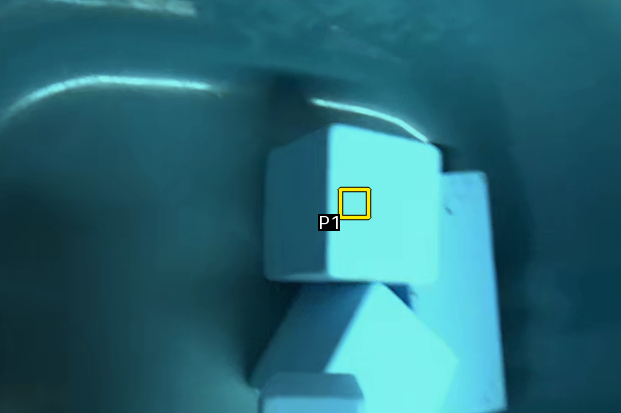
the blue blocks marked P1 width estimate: 4.0 centimeters
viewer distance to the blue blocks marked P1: 13.4 centimeters
